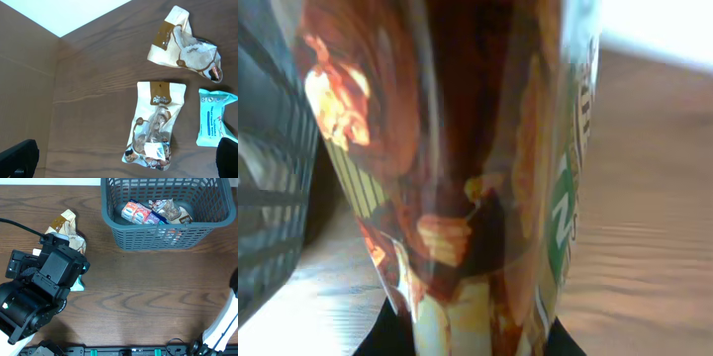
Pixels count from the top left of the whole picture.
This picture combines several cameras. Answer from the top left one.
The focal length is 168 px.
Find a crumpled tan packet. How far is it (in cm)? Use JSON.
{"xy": [185, 46], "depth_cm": 40.1}
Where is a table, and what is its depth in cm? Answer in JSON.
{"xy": [79, 75], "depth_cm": 66.9}
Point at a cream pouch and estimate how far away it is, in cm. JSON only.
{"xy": [154, 125], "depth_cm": 42.0}
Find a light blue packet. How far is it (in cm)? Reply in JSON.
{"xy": [214, 118], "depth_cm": 33.3}
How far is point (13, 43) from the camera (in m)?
0.634
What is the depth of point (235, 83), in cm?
37.1
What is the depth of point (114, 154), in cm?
49.2
